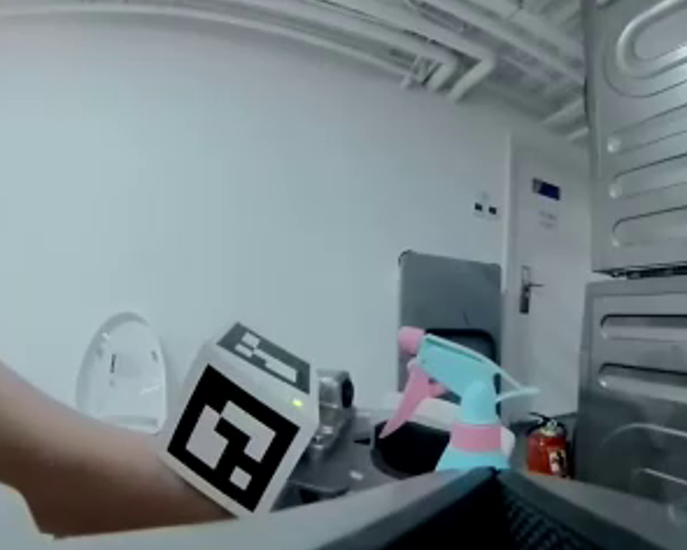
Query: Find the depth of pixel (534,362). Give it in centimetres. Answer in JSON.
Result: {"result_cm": 212.2}
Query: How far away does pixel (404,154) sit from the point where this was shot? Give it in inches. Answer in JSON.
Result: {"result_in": 80.5}
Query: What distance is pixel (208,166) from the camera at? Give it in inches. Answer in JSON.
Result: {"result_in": 72.1}
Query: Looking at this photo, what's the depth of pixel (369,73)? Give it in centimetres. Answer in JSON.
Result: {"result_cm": 204.8}
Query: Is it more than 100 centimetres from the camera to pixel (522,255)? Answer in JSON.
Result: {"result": true}
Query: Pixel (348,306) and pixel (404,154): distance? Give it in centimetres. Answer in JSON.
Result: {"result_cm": 93.1}
